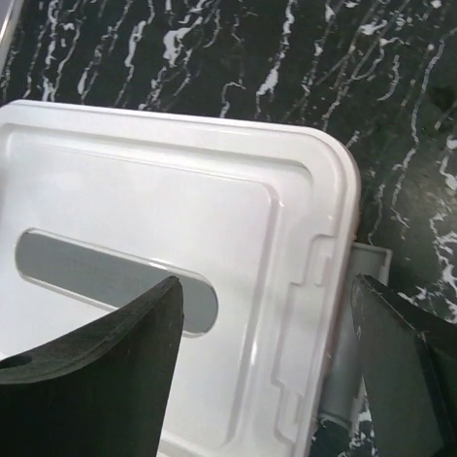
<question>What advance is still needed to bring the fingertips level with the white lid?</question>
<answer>8.4cm in the pointing direction.</answer>
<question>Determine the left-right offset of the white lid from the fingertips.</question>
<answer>It's 2.5cm to the left.</answer>
